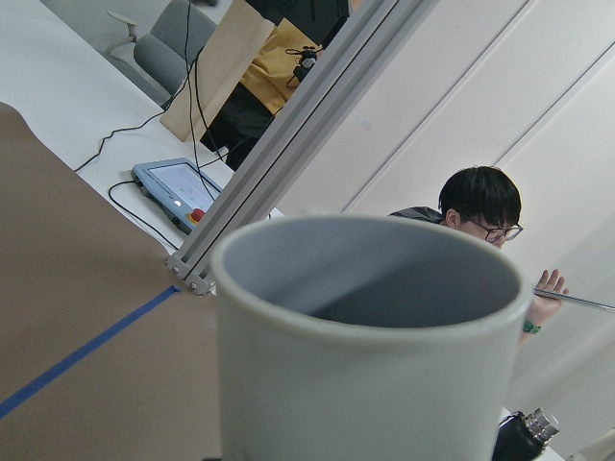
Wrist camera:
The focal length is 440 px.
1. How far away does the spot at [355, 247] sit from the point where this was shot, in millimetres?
155
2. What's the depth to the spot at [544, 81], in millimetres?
2132
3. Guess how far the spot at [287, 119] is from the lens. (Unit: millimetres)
514
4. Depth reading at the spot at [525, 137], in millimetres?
2215
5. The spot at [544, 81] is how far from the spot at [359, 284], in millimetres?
2381
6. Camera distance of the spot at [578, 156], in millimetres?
2185
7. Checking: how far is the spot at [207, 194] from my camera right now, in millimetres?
1026
